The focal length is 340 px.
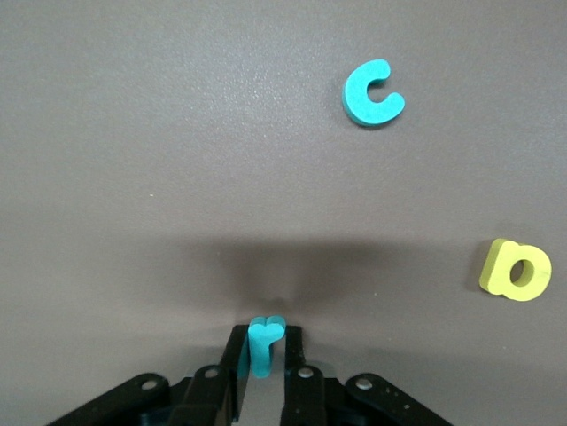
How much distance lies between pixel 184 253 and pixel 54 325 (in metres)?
0.071

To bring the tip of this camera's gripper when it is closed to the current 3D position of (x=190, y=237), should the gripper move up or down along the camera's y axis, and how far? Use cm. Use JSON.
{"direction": "up", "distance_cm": 5.3}

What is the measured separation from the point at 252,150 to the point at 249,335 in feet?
0.260

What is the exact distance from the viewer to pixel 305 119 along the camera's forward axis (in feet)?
0.476

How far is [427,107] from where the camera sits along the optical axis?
144mm

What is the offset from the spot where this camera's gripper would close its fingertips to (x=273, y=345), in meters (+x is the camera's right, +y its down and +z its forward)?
(0.004, -0.003, -0.007)

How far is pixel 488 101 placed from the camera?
14.3cm

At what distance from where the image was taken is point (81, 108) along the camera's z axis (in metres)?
0.146

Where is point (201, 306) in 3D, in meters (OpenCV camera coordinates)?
(-0.038, 0.041, 0.155)

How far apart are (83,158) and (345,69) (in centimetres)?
11.9

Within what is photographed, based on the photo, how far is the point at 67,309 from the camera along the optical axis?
0.512 feet

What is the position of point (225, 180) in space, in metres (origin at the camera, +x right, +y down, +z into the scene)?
(-0.026, -0.016, 0.148)

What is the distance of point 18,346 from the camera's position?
158mm

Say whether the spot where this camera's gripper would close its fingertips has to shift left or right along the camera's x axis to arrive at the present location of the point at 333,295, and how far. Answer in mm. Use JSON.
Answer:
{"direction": "right", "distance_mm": 31}

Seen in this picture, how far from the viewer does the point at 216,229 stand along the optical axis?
15.1 cm

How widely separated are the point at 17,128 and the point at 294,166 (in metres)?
0.121

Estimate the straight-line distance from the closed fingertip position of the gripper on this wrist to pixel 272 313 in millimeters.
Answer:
21

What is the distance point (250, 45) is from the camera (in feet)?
0.466

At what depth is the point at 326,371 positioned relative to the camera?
0.158 m

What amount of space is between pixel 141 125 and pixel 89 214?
0.150ft

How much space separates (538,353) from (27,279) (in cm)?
23.5

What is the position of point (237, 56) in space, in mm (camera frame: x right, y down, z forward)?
(-20, -67, 142)
